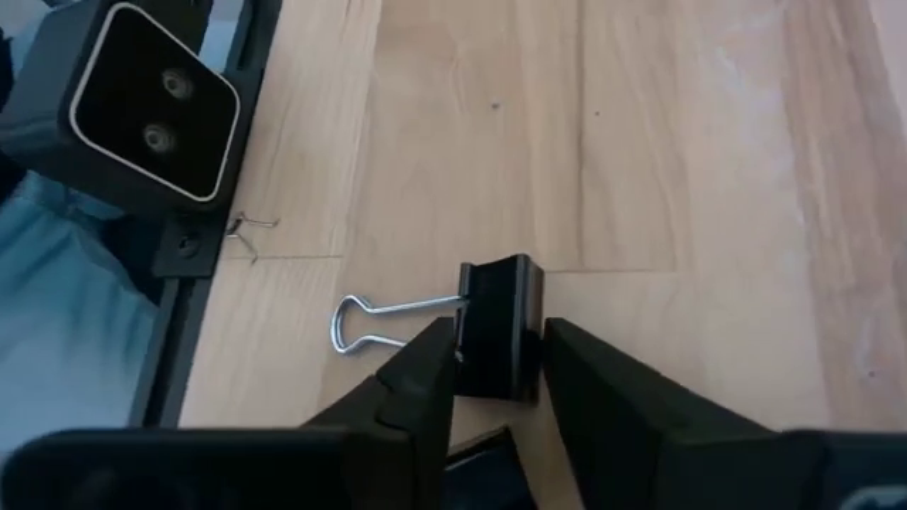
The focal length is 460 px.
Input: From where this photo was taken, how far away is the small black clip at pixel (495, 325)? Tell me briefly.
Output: In this image, the depth of the small black clip at pixel (495, 325) is roughly 9.8cm.
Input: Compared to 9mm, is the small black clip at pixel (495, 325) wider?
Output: yes
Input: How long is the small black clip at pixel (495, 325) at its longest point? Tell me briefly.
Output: The span of the small black clip at pixel (495, 325) along its longest direction is 3.0cm.
